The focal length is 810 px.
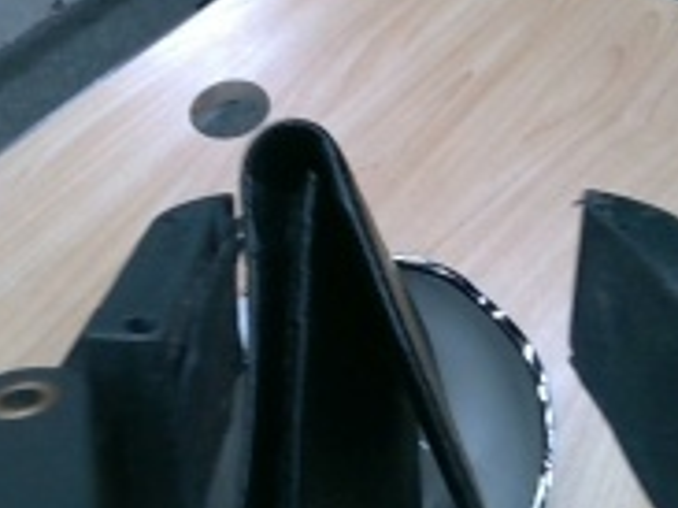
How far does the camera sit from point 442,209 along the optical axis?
433 mm

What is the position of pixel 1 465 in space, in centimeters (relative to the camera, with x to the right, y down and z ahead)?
(-2.5, 1.6, 6.1)

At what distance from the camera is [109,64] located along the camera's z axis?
4.539 feet

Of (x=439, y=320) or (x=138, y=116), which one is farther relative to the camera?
(x=138, y=116)

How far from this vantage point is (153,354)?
0.075m

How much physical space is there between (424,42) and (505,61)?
0.173ft

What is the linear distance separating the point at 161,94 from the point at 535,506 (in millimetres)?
338

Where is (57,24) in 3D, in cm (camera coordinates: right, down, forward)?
(-51.6, -42.2, 144.3)

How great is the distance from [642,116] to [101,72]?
1.108m

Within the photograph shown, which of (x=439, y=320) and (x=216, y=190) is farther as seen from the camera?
(x=216, y=190)

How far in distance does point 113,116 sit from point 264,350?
374mm

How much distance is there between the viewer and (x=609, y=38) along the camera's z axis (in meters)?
0.498

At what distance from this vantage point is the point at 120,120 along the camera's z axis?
1.599ft

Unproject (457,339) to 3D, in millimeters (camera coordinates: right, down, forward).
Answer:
(46, 33, 319)

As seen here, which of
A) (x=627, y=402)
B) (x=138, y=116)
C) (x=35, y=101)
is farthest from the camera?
(x=35, y=101)

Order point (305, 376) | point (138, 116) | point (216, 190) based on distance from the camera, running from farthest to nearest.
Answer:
point (138, 116), point (216, 190), point (305, 376)

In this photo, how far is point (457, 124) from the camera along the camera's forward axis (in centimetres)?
46.7

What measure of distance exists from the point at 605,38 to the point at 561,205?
13.6 centimetres

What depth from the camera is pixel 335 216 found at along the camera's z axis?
0.529 ft

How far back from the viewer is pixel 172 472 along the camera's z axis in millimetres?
78

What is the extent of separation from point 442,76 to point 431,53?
0.83 inches

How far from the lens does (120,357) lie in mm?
74

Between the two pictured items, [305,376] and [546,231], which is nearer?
[305,376]
